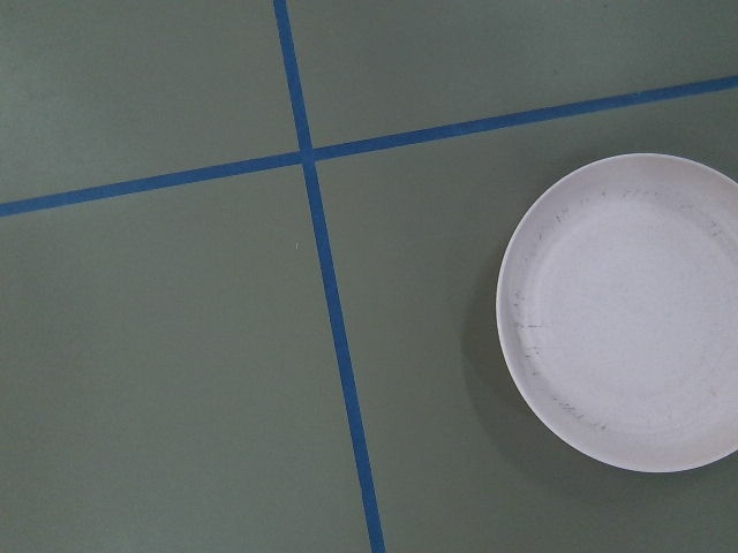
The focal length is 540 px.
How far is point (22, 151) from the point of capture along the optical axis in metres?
0.410

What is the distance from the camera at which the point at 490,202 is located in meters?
0.419

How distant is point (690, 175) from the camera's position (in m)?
0.397

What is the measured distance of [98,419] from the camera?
39.8 cm

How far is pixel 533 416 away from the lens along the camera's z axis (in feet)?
1.342

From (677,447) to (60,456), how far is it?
449 mm

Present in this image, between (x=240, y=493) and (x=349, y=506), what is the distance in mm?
81

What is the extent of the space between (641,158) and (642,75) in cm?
8.4

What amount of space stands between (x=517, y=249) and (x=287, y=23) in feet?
0.823

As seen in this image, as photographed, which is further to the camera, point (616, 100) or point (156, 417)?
point (616, 100)

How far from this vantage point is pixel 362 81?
0.420 m

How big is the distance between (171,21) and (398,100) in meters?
0.189

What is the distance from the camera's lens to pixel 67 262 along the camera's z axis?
0.405m

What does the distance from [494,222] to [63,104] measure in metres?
0.345

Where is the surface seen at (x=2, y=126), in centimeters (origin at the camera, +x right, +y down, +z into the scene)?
(-28.2, -11.8, 41.0)

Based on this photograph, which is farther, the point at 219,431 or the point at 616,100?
the point at 616,100

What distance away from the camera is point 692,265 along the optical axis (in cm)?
40.8

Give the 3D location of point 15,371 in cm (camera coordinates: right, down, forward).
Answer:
(-26.4, 6.9, 39.9)

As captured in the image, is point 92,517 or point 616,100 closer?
point 92,517

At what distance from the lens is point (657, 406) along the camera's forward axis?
39.5 centimetres

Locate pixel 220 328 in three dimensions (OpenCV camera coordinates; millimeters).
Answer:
(-112, 37, 404)
